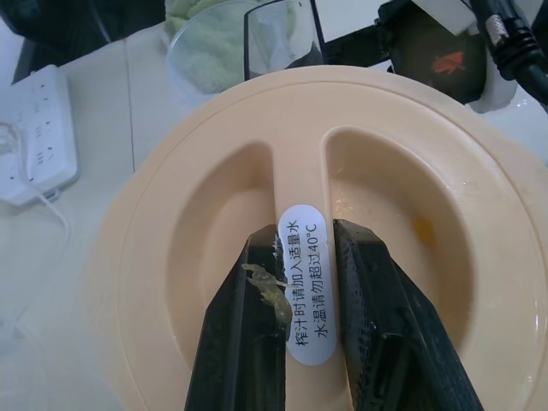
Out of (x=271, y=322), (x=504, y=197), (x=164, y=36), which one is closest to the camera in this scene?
(x=271, y=322)

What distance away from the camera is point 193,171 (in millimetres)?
108

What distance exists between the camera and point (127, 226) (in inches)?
4.14

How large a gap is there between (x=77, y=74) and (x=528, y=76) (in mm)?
540

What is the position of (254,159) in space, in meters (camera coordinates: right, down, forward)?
(-0.006, -0.016, 0.111)

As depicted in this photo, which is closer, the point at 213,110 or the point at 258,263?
the point at 258,263

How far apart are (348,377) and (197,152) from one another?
0.078 metres

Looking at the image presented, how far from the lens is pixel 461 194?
0.095m

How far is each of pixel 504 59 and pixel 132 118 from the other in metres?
0.399

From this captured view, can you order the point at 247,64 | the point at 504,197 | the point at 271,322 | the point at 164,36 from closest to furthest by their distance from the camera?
1. the point at 271,322
2. the point at 504,197
3. the point at 247,64
4. the point at 164,36

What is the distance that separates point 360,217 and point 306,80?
4.9cm

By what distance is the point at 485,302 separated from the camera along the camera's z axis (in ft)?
0.279

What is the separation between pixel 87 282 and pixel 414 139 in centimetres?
10.8

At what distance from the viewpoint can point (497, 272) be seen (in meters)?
0.087

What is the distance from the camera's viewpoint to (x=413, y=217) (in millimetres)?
107

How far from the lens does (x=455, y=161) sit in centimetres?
9.8

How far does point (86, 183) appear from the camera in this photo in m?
0.386

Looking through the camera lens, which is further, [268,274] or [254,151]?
[254,151]

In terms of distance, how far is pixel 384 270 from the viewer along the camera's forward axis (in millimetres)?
73

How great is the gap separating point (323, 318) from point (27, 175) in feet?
1.390

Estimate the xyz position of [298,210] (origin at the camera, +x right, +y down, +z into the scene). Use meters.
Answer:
(0.007, 0.000, 0.095)

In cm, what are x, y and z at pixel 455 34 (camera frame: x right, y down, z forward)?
(7.1, -6.8, 13.0)

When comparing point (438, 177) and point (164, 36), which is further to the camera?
point (164, 36)
